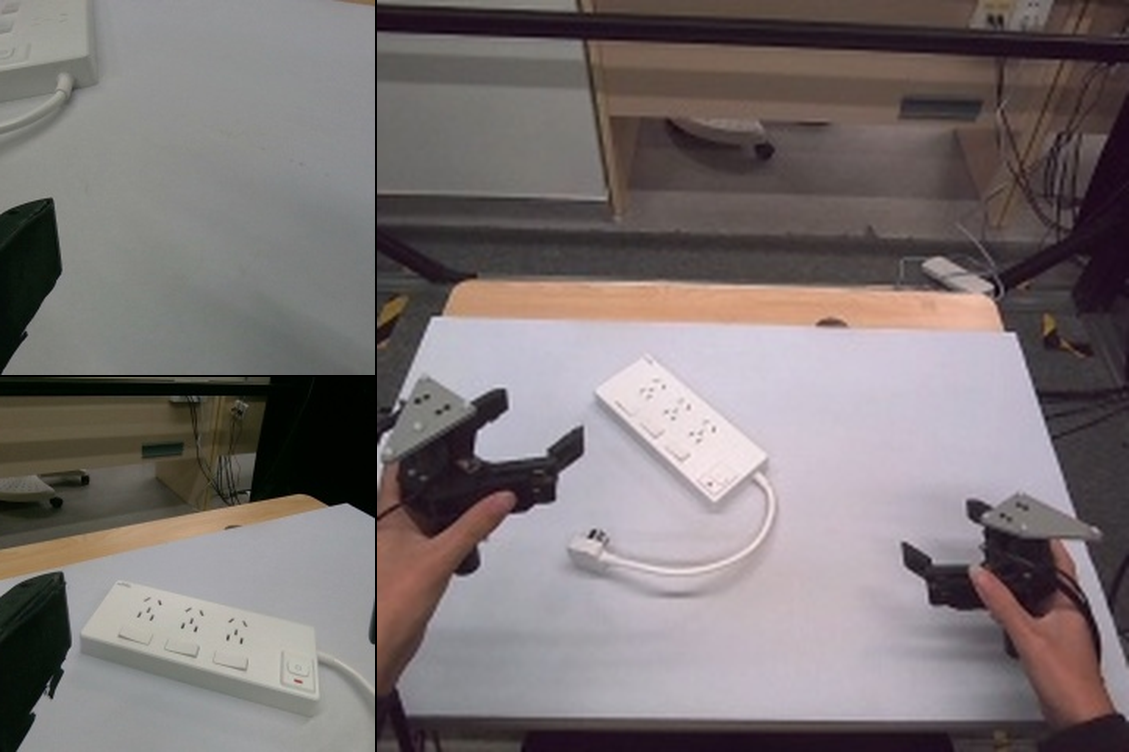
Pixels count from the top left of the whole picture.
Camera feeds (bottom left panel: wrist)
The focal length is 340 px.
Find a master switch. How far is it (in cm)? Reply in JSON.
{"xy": [297, 671], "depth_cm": 29.3}
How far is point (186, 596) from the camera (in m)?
0.36
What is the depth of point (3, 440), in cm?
124.8
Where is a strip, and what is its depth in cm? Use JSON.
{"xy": [202, 641], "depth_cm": 31.2}
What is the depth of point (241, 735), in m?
0.27
